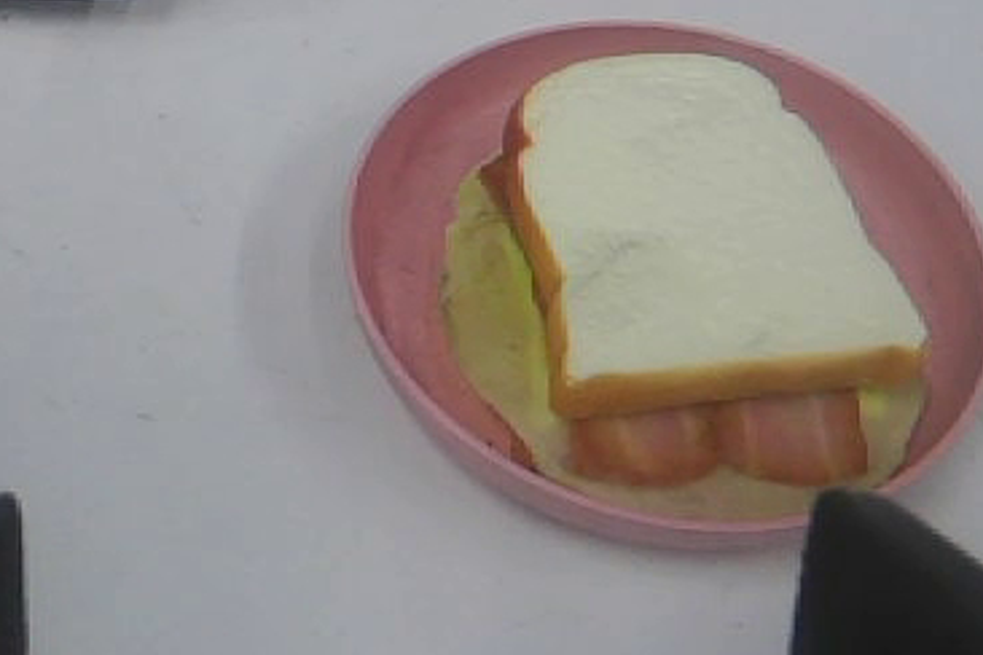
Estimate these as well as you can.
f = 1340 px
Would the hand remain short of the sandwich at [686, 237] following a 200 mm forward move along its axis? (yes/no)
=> Yes.
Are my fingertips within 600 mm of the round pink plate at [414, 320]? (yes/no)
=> Yes.
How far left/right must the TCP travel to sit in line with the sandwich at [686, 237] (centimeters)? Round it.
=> right by 9
